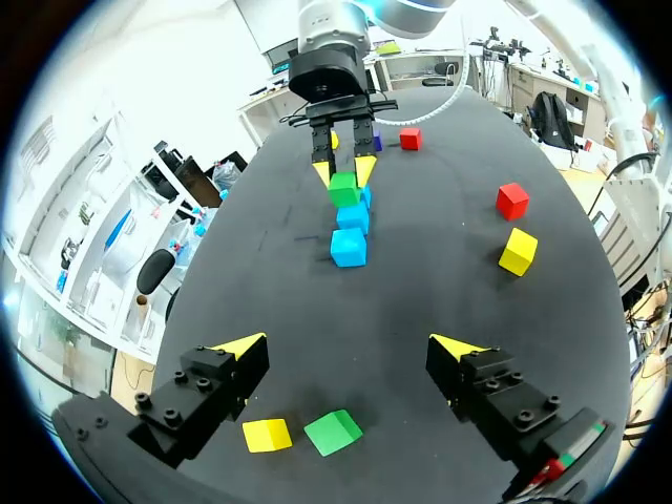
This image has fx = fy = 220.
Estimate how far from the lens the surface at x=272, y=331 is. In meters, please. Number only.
0.223
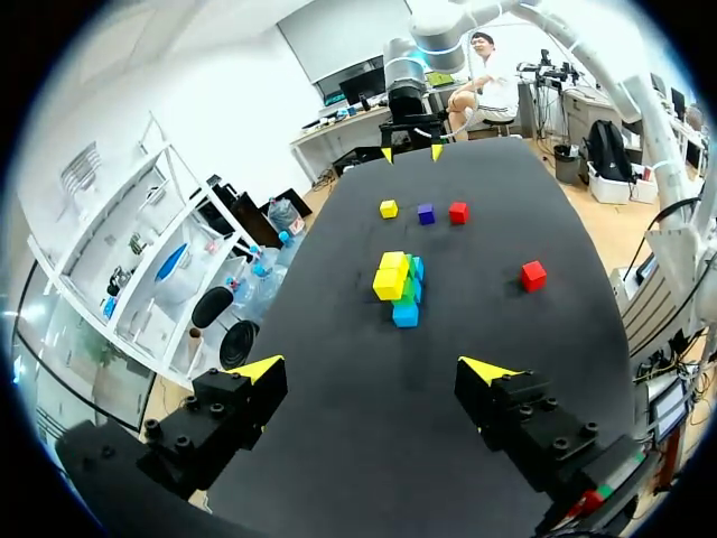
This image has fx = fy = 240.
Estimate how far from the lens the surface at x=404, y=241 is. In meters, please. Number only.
0.476
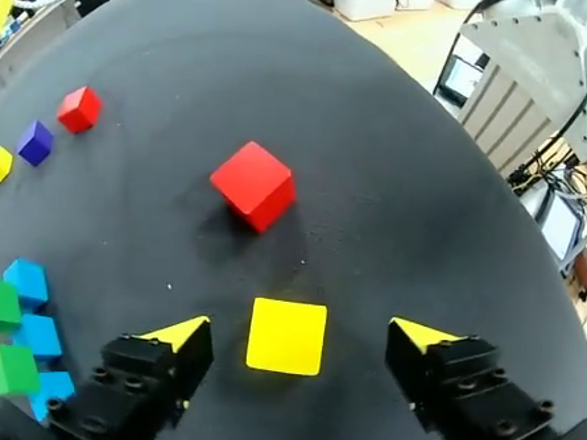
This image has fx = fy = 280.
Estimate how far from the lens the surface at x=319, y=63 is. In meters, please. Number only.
0.199
